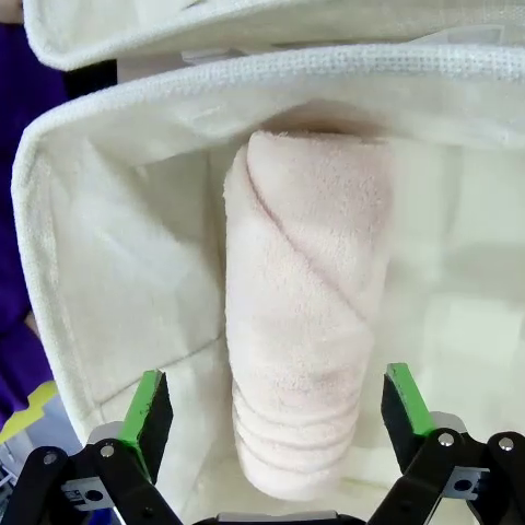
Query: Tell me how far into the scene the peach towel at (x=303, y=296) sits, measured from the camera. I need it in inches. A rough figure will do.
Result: Around 6 inches.
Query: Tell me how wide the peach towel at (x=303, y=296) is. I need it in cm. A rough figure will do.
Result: Around 7 centimeters.
